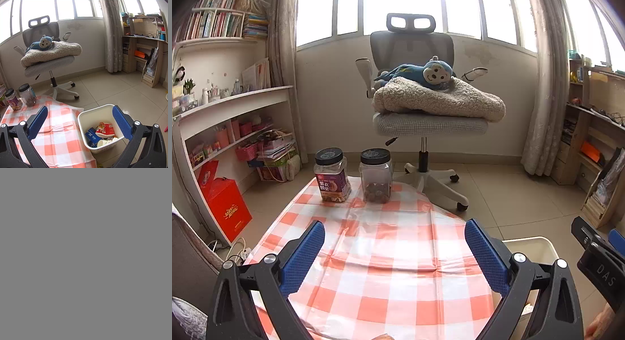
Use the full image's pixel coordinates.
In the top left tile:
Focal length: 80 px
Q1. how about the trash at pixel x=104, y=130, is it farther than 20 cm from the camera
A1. yes

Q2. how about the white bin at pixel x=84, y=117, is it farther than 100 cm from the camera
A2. no

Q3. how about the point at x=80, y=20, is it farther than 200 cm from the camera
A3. no

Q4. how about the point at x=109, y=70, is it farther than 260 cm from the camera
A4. no

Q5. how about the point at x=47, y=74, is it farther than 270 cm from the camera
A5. no

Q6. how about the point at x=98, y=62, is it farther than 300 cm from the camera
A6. no

